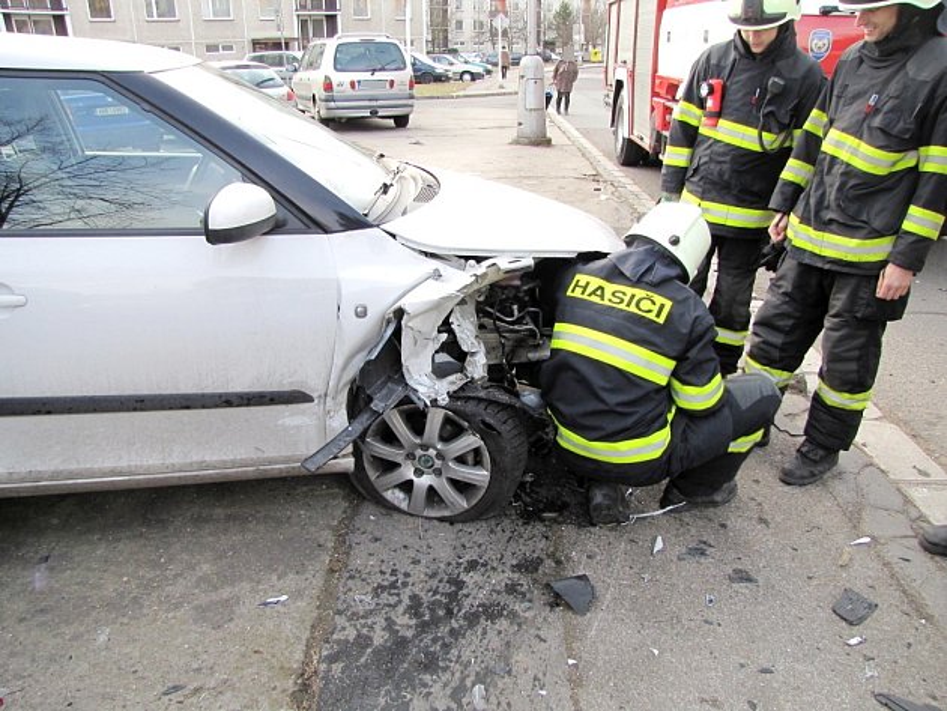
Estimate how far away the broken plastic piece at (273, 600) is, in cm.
252.3
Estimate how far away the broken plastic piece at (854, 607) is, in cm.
250.4
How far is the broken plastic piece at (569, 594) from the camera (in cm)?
256.2
